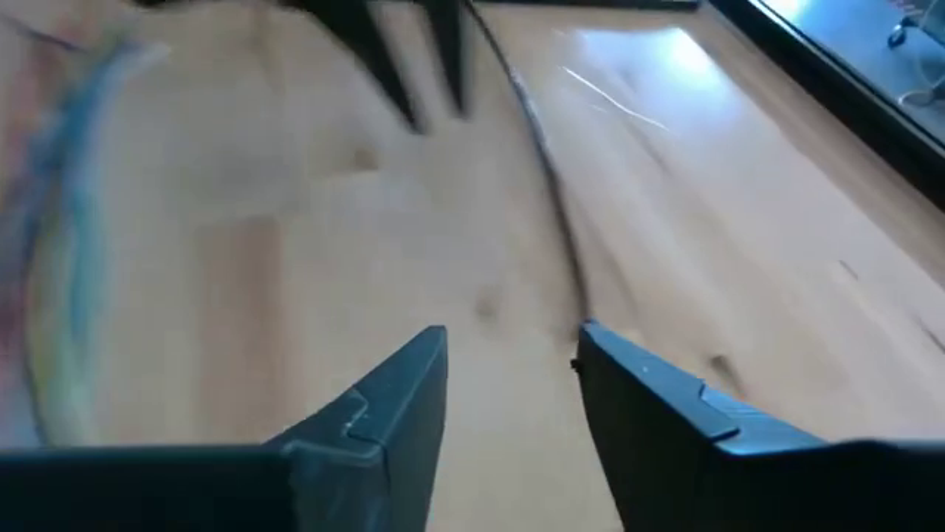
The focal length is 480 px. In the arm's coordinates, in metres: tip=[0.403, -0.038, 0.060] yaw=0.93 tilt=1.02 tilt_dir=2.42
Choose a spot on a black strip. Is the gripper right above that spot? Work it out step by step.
Black strip: at (880, 124)
Going straight down, the gripper lands at: (477, 448)
Offset right in the image ~ 0.273 m
Offset up in the image ~ 0.218 m
Image right, in the arm's axes = (cos(yaw), sin(yaw)) = (cos(0.93), sin(0.93)) = (0.598, 0.802)
Image up, in the arm's axes = (-sin(yaw), cos(yaw)) = (-0.802, 0.598)
Move = offset right * image right + offset up * image up = 0.273 * (0.598, 0.802) + 0.218 * (-0.802, 0.598) = (-0.012, 0.349) m
Goal = tip + move = (0.403, -0.038) + (-0.012, 0.349) = (0.391, 0.311) m
Length of the move = sqrt((-0.012)**2 + 0.349**2) = 0.349 m
Lined up (within 0.02 m)? 0.349 >= 0.02, so no
